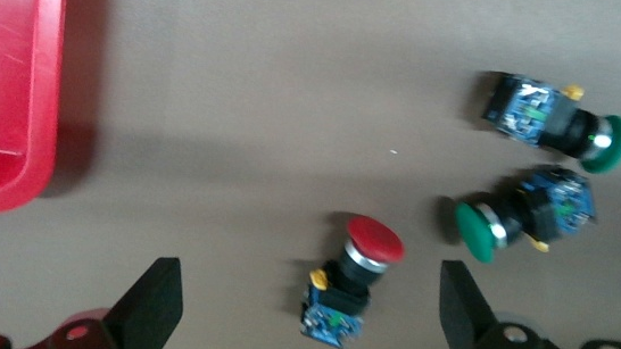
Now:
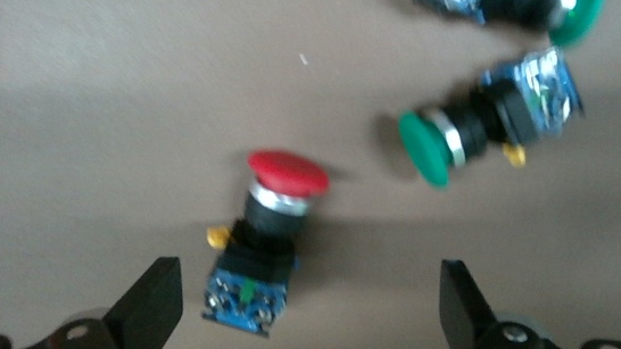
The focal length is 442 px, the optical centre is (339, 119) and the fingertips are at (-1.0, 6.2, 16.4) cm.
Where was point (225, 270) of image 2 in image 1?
[322, 303]
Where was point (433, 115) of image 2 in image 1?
[485, 210]
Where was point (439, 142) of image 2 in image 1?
[487, 230]
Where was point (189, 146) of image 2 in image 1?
[298, 204]
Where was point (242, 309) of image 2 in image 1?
[330, 331]
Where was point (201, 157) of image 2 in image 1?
[306, 213]
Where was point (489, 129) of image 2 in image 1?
[524, 224]
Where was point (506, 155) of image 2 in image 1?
[534, 244]
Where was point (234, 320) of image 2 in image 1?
[324, 337]
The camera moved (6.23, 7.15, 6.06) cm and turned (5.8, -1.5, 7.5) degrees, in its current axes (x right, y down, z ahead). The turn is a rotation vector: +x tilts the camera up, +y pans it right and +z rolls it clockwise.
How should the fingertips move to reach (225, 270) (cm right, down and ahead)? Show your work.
In image 1: (322, 303)
Lens distortion: small
Without the rotation = (322, 303) rotated by (-5.8, 1.5, -7.5) degrees = (361, 358)
Disparity in x = 361 - 225 = 136 px
Pixels from centre = 361 - 339 = 22 px
Depth = (focal length * move right - pixels from centre * move ahead) / disparity = (442 * 6.23 - 22 * 6.06) / 136 = (2753.66 - 133.32) / 136 = 2620.34 / 136 = 19.3 cm
Right of the camera = (x - centre x) * depth / focal length = (225 - 339) * 19.3 / 442 = -5.0 cm
Down from the camera = (y - centre y) * depth / focal length = (270 - 119) * 19.3 / 442 = 6.6 cm
From the fingertips = (right, down, depth) - fingertips = (-5.0, 6.6, 19.3) - (-1.0, 6.2, 16.4) = (-4.0, 0.4, 2.9) cm
Is that point where the fingertips would close? no
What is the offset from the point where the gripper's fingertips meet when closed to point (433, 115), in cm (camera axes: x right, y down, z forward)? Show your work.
In image 1: (485, 210)
Lens distortion: small
Without the rotation = (485, 210) rotated by (-5.8, 1.5, -7.5) degrees = (516, 237)
Disparity in y = 237 - 115 = 122 px
Pixels from centre = 237 - 119 = 118 px
Depth = (focal length * move down - pixels from centre * move ahead) / disparity = (442 * 7.15 - 118 * 6.06) / 122 = (3160.3 - 715.08) / 122 = 2445.22 / 122 = 20.0 cm
Right of the camera = (x - centre x) * depth / focal length = (433 - 339) * 20.0 / 442 = 4.3 cm
Down from the camera = (y - centre y) * depth / focal length = (115 - 119) * 20.0 / 442 = -0.2 cm
From the fingertips = (right, down, depth) - fingertips = (4.3, -0.2, 20.0) - (-1.0, 6.2, 16.4) = (5.3, -6.4, 3.6) cm
Is that point where the fingertips would close? no
